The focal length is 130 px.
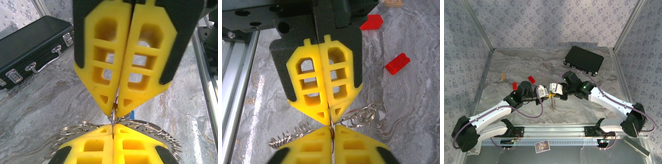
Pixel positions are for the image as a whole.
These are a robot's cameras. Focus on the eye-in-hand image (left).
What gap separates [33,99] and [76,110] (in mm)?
136

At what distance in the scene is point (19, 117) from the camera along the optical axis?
0.327 meters

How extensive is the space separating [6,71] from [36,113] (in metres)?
0.147

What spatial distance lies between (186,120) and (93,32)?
0.874ft

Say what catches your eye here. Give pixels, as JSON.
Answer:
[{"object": "keyring", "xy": [155, 128]}]

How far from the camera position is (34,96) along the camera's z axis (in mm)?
362

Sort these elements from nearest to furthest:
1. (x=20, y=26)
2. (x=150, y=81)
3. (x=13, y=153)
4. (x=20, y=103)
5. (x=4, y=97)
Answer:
(x=150, y=81) → (x=13, y=153) → (x=20, y=103) → (x=4, y=97) → (x=20, y=26)

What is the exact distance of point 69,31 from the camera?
0.441 meters

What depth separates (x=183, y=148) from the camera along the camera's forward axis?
228mm

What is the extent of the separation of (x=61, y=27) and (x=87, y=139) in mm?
456

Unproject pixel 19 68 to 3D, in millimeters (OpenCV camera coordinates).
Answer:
(-258, -41, 375)

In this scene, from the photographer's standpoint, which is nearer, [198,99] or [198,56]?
[198,99]

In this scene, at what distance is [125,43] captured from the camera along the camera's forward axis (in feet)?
0.202

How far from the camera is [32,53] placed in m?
0.387

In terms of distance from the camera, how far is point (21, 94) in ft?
1.232

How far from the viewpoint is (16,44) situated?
1.388 ft

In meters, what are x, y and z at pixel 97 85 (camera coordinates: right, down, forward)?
(-0.007, 0.002, 0.075)

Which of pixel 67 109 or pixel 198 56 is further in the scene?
pixel 198 56
